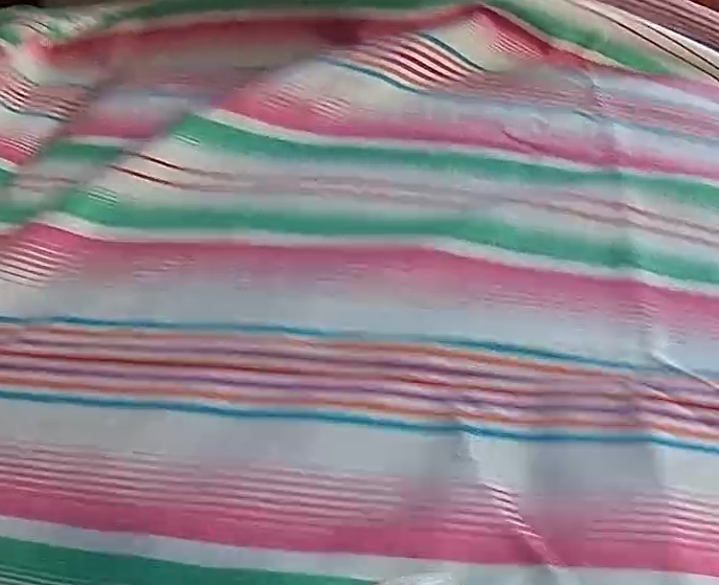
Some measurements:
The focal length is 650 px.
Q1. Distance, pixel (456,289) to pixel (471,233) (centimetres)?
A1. roughly 2.9 centimetres

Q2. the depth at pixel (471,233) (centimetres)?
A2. roughly 23.3 centimetres

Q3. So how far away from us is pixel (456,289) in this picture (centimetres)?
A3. roughly 21.4 centimetres

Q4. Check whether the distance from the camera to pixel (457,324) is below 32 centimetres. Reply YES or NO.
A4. YES

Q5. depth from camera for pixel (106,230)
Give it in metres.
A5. roughly 0.236 metres

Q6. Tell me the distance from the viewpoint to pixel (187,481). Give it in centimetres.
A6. roughly 16.8 centimetres

